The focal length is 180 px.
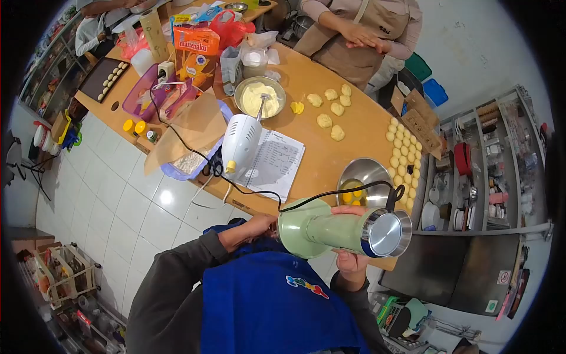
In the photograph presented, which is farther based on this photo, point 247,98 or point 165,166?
point 247,98

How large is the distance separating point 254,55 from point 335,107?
0.37 m

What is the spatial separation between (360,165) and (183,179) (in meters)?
0.55

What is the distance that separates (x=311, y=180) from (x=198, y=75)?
517mm

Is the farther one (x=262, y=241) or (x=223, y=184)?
(x=223, y=184)

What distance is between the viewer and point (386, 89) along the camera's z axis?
1917 millimetres

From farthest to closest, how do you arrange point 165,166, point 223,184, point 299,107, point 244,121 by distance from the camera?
1. point 299,107
2. point 223,184
3. point 165,166
4. point 244,121

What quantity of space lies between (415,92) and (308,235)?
1.16 meters

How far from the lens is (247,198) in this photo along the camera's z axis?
1.817 ft

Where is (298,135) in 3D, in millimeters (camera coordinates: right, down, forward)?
(54, -152, 633)

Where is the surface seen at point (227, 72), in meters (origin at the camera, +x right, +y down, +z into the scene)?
(-0.184, -0.346, 0.503)

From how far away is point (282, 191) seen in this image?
57.4 cm

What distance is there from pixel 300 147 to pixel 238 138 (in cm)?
26.8

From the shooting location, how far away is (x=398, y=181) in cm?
71.4

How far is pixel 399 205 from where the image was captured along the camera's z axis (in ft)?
2.31

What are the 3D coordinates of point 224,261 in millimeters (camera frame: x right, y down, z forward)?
(-125, 177, 344)

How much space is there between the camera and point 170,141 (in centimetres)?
46.3

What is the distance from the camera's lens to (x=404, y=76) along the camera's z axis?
1904 mm

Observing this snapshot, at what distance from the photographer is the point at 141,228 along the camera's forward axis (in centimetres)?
99.8

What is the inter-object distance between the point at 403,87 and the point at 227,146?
88.97 inches

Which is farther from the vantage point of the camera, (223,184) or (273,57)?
(273,57)

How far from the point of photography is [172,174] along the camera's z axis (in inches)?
17.39

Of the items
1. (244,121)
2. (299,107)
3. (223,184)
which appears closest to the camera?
(244,121)
